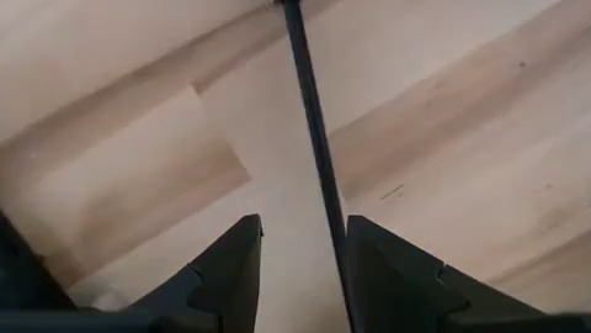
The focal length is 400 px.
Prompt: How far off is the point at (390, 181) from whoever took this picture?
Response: Approximately 16.6 centimeters.

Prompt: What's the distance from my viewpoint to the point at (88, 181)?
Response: Approximately 15.7 centimeters.

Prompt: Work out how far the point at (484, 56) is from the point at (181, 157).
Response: Approximately 12.4 centimeters.

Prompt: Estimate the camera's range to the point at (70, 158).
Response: Approximately 15.4 centimeters.

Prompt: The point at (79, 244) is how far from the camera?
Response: Approximately 16.2 centimeters.

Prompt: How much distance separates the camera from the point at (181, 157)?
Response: Approximately 15.7 centimeters.

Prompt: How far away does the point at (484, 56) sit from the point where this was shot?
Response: Approximately 15.7 centimeters.

